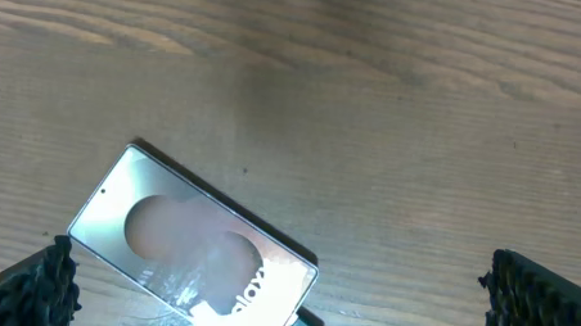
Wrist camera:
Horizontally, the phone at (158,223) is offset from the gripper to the left.
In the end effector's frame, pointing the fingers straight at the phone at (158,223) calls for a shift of 9 cm left and 12 cm down.
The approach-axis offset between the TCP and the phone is 16 cm.
